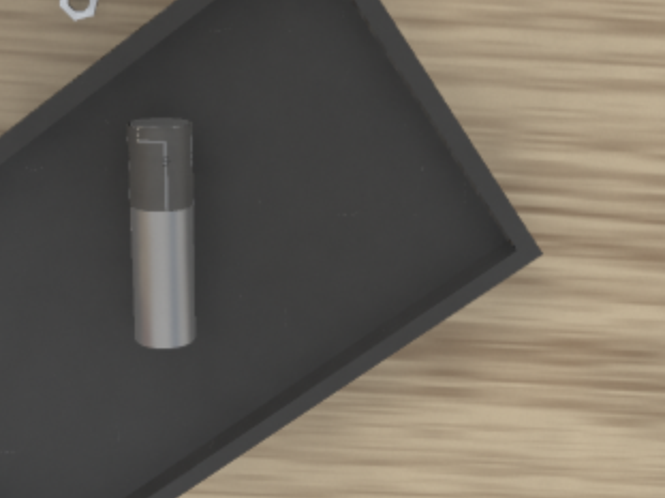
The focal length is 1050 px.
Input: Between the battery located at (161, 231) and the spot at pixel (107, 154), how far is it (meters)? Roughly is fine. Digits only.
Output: 0.03
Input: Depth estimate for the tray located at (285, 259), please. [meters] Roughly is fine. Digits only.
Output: 0.32
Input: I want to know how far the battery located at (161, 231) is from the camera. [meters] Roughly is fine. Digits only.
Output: 0.30
